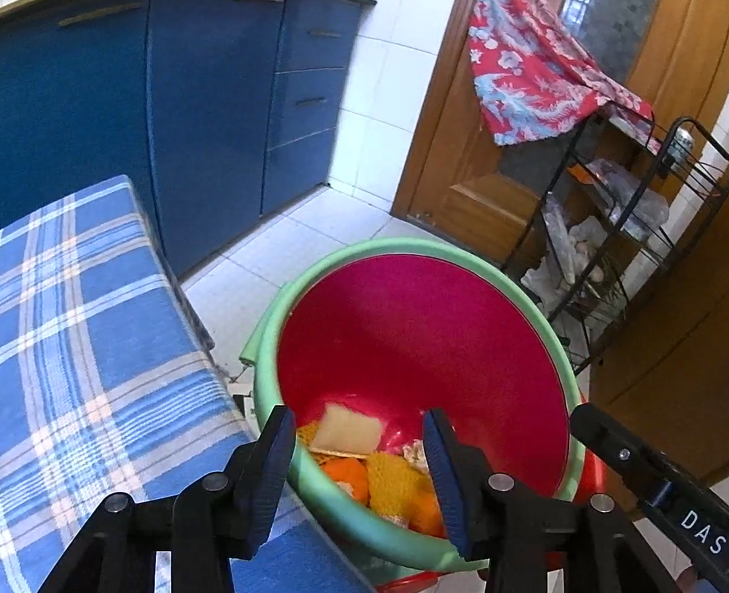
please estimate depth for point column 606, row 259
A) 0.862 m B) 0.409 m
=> A) 0.862 m
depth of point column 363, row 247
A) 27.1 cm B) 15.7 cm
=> A) 27.1 cm
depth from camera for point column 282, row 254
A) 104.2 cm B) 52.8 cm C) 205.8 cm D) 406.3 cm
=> A) 104.2 cm
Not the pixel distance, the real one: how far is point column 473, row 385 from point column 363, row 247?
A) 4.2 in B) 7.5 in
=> B) 7.5 in
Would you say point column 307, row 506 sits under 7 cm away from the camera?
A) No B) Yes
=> A) No
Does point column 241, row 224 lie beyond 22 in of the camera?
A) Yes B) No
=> A) Yes
